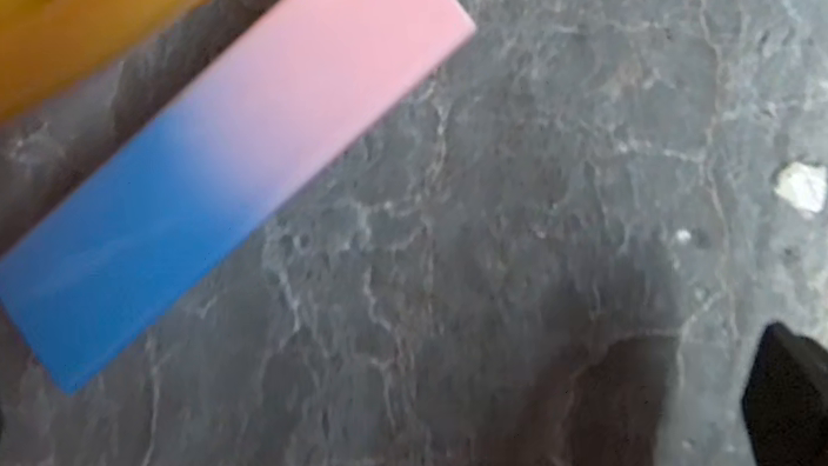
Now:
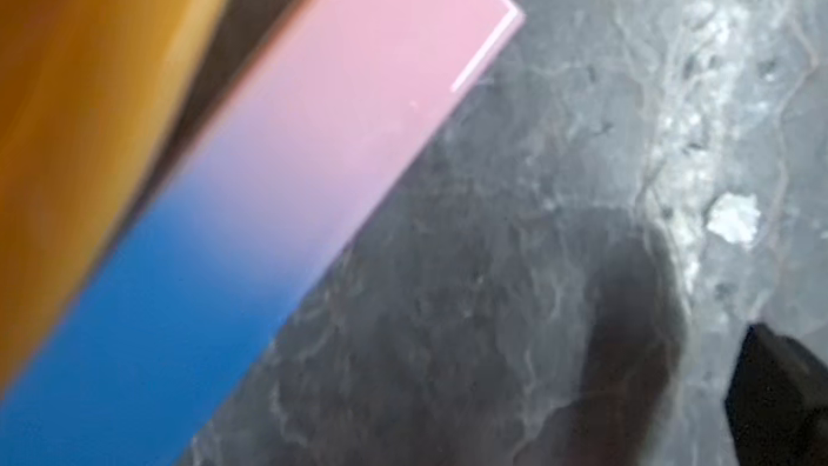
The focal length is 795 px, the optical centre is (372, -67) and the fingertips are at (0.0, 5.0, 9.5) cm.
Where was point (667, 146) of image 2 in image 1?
[739, 110]
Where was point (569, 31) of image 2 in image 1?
out of view
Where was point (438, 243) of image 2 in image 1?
[519, 166]
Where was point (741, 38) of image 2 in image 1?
[815, 19]
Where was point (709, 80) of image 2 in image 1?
[782, 54]
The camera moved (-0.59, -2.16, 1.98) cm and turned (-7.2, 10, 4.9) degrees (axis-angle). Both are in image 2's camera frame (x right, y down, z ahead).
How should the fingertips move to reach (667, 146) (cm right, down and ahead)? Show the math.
Same point in image 1: (739, 110)
Lens distortion: small
Corrected for the turn = (739, 110) rotated by (7.2, -10, -4.9) degrees = (586, -24)
Parallax in y = -24 − 146 = -170 px
Pixels from centre = -24 − (-67) = 43 px
Depth = (focal length × move down − pixels from centre × move ahead) / parallax = (795 × (-2.16) − 43 × 1.98) / (-170) = (-1717.2 − 85.14) / (-170) = -1802.34 / (-170) = 10.6 cm
Right of the camera = (x − centre x) × depth / focal length = (667 − 372) × 10.6 / 795 = 3.9 cm
Down from the camera = (y − centre y) × depth / focal length = (146 − (-67)) × 10.6 / 795 = 2.8 cm
Offset = (right, down, depth) − fingertips = (3.9, 2.8, 10.6) − (0.0, 5.0, 9.5) = (3.9, -2.2, 1.1) cm
Would the fingertips close on that exact spot? no
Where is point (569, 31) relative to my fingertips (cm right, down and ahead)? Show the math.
Same point in image 1: out of view, so can't triangulate
Depth by eye ≈ 10.6 cm
Right of the camera = (x − centre x) × depth / focal length = (569 − 372) × 10.6 / 795 = 2.6 cm
Down from the camera = (y − centre y) × depth / focal length = (31 − (-67)) × 10.6 / 795 = 1.3 cm
Offset = (right, down, depth) − fingertips = (2.6, 1.3, 10.6) − (0.0, 5.0, 9.5) = (2.6, -3.7, 1.1) cm
Would the fingertips close on that exact spot? no
